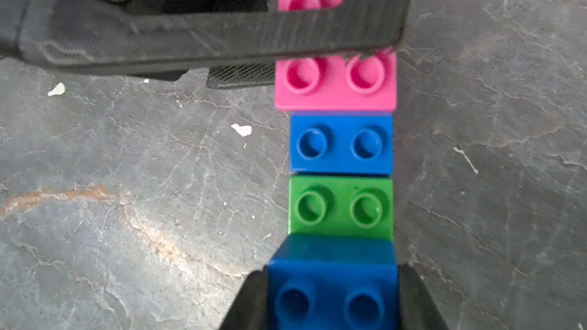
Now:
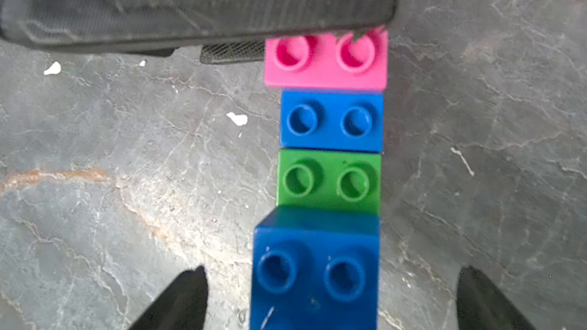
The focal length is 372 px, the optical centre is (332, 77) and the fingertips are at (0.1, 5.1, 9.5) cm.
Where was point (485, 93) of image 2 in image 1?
[483, 93]
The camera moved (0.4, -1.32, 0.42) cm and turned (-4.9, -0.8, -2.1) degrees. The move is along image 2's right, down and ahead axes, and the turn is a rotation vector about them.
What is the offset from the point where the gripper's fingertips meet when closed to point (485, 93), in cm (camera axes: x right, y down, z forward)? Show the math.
Same point in image 1: (483, 93)
Lens distortion: small
Without the rotation = (483, 93) rotated by (4.9, 0.8, 2.1) degrees = (489, 67)
Shift in y = 67 - 93 = -26 px
Pixels from centre = 67 - 77 = -10 px
Depth = (focal length * move down - pixels from centre * move ahead) / shift = (372 * (-1.32) - (-10) * 0.42) / (-26) = (-491.04 - (-4.2)) / (-26) = -486.84 / (-26) = 18.7 cm
Right of the camera = (x - centre x) * depth / focal length = (485 - 332) * 18.7 / 372 = 7.7 cm
Down from the camera = (y - centre y) * depth / focal length = (93 - 77) * 18.7 / 372 = 0.8 cm
Offset = (right, down, depth) - fingertips = (7.7, 0.8, 18.7) - (0.1, 5.1, 9.5) = (7.6, -4.3, 9.2) cm
Between the fingers? no
